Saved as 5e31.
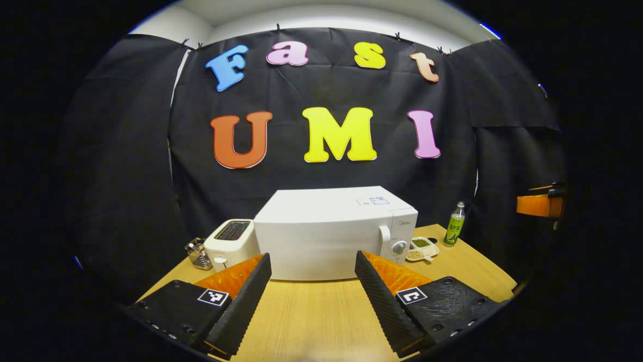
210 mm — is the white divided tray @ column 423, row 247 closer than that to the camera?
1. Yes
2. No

2. No

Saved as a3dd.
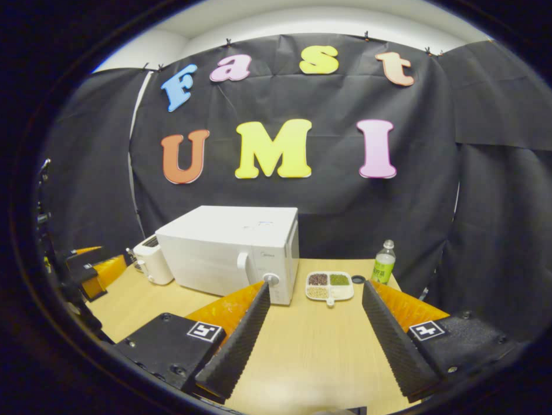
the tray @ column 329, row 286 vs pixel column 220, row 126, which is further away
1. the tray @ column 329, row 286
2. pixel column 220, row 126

2. pixel column 220, row 126

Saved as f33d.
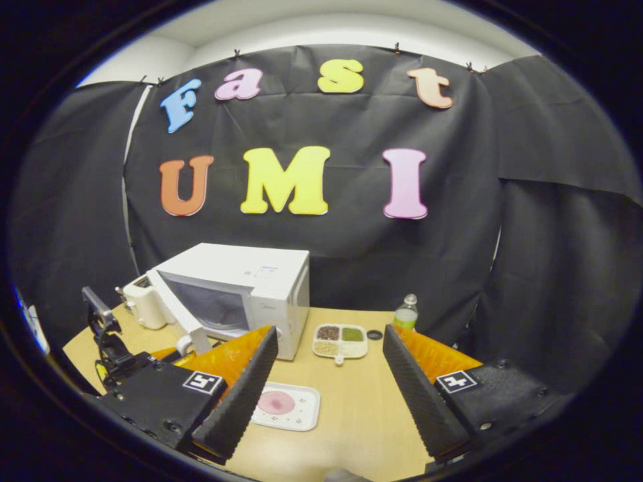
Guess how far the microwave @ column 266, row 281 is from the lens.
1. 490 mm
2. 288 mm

1. 490 mm

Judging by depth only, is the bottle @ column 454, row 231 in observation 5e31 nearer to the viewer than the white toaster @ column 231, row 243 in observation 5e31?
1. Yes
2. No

2. No

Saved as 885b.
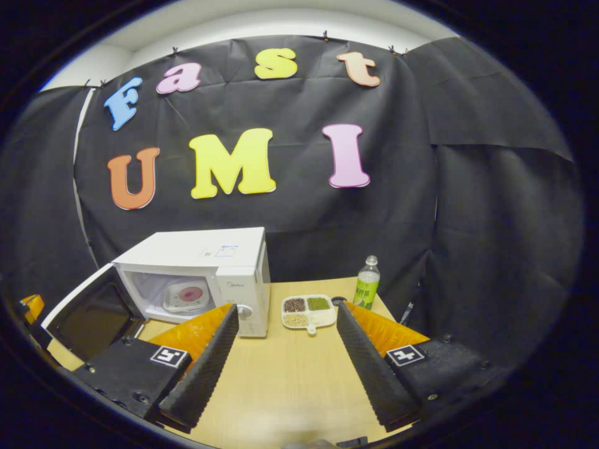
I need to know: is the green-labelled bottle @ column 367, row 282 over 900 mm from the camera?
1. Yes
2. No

2. No

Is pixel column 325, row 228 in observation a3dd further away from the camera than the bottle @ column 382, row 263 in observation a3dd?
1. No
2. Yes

2. Yes

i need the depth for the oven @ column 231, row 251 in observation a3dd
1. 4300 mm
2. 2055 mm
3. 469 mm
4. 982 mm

3. 469 mm

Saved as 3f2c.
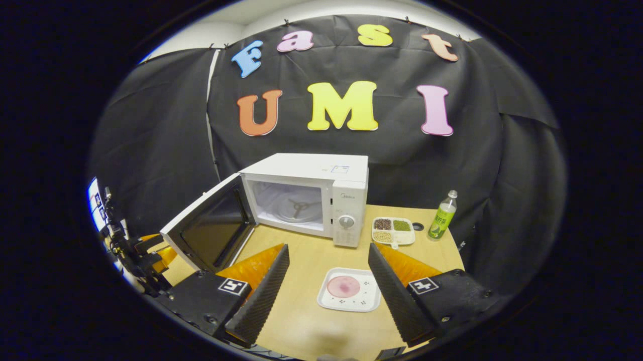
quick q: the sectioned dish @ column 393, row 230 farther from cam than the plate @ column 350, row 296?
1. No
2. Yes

2. Yes

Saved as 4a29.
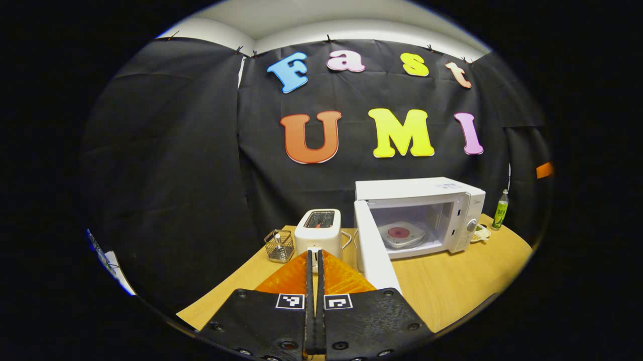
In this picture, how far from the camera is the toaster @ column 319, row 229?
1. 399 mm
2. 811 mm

1. 399 mm

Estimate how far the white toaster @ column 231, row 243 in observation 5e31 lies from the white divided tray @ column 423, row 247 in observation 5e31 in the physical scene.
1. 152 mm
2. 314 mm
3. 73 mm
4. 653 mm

4. 653 mm

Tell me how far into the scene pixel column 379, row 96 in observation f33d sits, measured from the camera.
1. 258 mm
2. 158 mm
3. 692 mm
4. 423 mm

3. 692 mm

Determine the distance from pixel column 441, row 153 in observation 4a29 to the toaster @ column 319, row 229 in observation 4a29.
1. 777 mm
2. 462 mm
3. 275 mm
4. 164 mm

1. 777 mm

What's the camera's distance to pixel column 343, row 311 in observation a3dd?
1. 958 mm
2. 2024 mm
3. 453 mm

3. 453 mm

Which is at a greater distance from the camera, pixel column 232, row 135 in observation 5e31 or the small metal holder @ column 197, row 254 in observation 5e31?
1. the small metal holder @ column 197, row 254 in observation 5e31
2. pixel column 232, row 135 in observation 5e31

2. pixel column 232, row 135 in observation 5e31

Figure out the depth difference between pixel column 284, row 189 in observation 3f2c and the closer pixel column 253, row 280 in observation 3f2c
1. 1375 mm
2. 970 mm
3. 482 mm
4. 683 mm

4. 683 mm

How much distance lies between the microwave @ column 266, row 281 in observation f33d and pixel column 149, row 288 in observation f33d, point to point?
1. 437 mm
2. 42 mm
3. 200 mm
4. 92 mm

1. 437 mm

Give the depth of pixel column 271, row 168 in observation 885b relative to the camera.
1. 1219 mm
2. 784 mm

2. 784 mm

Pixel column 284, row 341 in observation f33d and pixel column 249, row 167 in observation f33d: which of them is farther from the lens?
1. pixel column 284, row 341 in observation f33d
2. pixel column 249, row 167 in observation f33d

2. pixel column 249, row 167 in observation f33d

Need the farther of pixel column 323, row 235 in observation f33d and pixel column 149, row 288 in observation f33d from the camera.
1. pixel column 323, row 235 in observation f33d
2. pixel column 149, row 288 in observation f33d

1. pixel column 323, row 235 in observation f33d

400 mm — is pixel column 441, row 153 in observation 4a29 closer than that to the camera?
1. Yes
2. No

2. No

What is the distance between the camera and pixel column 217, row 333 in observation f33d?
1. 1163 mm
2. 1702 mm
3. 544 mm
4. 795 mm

3. 544 mm

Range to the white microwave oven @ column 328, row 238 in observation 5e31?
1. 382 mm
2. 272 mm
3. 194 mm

1. 382 mm

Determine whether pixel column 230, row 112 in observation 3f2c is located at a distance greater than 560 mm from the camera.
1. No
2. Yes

2. Yes

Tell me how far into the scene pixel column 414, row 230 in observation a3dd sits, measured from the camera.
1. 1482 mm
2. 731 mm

2. 731 mm

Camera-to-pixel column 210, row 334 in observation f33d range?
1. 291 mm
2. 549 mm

2. 549 mm

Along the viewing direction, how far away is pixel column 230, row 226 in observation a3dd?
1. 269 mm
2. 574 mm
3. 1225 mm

2. 574 mm

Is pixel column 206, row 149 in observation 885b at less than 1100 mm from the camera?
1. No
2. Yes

2. Yes

